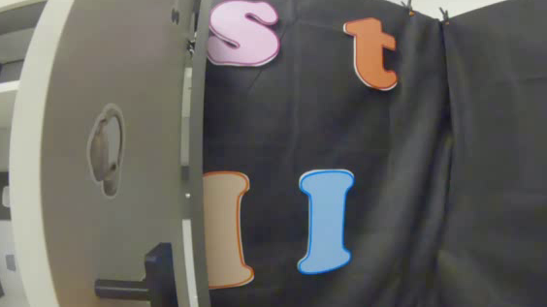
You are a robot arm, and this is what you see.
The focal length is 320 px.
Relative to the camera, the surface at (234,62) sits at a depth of 734 millimeters.
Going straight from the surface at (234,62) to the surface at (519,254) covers 976 millimeters.
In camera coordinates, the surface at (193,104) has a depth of 338 millimeters.
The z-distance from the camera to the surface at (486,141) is 804 millimeters.
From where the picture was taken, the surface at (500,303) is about 637 millimeters away.
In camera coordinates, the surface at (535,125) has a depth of 647 millimeters.
